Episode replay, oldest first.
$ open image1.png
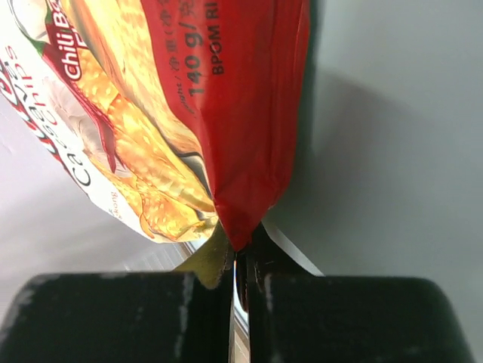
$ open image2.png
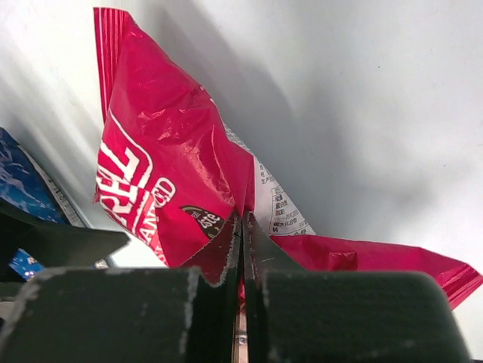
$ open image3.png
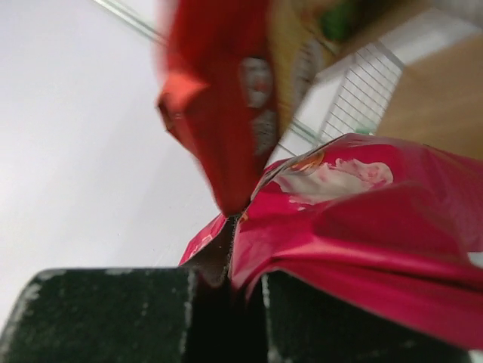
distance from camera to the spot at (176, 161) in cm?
approximately 80.3 centimeters
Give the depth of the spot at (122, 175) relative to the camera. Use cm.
approximately 75.4 centimeters
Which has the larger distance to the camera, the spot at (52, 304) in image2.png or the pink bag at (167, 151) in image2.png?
the pink bag at (167, 151) in image2.png
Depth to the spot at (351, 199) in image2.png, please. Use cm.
approximately 19.1 centimeters
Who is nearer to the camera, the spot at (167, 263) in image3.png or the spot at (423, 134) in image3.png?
the spot at (423, 134) in image3.png
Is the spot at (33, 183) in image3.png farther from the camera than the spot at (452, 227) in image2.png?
yes
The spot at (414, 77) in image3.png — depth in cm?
approximately 34.8 centimeters
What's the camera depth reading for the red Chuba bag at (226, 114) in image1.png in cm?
approximately 7.6 centimeters
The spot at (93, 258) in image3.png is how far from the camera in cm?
approximately 72.2 centimeters
